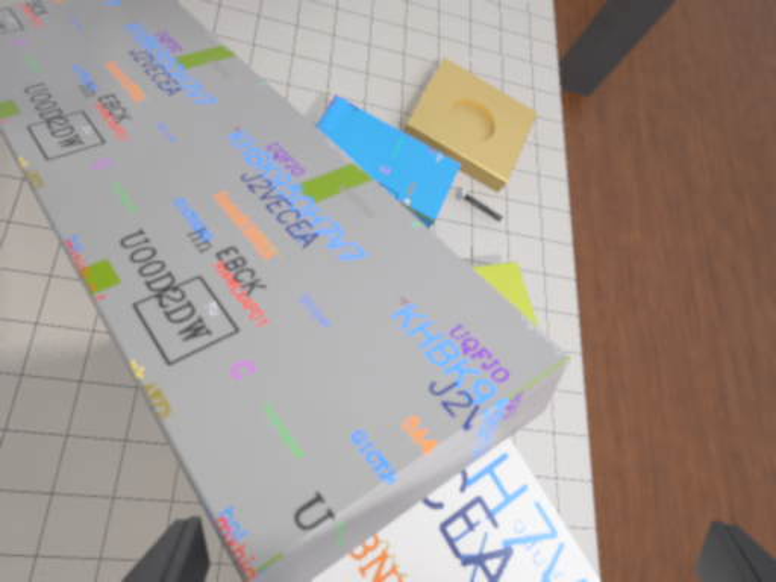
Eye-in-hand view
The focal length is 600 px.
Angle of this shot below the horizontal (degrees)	62
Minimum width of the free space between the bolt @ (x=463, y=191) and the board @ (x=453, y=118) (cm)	1.1
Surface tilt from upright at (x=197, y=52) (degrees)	66
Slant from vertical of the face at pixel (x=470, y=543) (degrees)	90
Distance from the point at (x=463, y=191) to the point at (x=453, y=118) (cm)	4.4
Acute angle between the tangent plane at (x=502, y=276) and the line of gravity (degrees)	90
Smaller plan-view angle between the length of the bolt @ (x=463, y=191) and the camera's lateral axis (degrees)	28
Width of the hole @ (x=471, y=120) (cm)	2.7
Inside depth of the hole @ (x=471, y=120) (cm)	0.4
